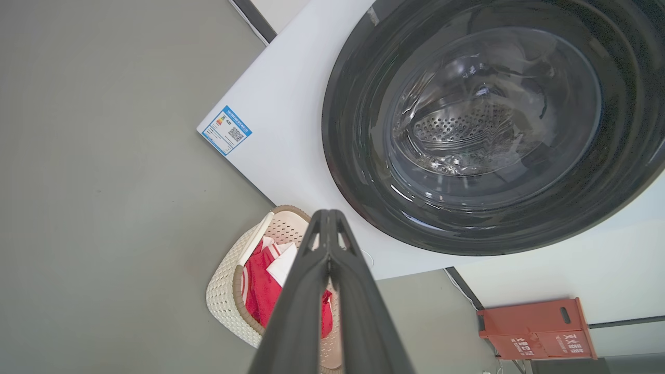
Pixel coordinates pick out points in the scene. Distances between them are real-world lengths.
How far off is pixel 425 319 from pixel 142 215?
1071mm

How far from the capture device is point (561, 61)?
1.051 feet

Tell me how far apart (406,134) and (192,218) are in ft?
1.474

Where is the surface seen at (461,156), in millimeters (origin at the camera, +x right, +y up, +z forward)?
(252, 42, 485)

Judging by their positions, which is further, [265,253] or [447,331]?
[447,331]

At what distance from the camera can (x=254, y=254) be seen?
51.2cm

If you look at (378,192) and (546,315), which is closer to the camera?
(378,192)

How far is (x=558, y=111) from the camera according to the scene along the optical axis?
1.229 ft

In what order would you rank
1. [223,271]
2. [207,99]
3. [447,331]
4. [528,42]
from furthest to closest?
[447,331]
[207,99]
[223,271]
[528,42]

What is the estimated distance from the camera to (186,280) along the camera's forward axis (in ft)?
1.507

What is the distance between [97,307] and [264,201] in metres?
0.366

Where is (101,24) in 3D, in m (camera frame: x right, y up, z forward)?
(-0.492, 0.330, 0.521)

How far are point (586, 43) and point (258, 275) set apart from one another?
0.593m

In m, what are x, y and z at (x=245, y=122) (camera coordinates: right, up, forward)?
(-0.176, 0.116, 0.526)

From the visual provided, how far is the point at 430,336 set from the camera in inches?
40.13

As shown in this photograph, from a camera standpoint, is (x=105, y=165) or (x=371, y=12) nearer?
(x=371, y=12)

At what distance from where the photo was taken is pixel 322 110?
0.430 m

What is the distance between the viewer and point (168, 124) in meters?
0.551

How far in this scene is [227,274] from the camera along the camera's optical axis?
0.406m

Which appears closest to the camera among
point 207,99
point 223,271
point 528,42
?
point 528,42

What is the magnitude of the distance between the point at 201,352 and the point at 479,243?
55.6cm

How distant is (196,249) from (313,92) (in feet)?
1.225

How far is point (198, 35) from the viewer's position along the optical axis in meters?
0.709
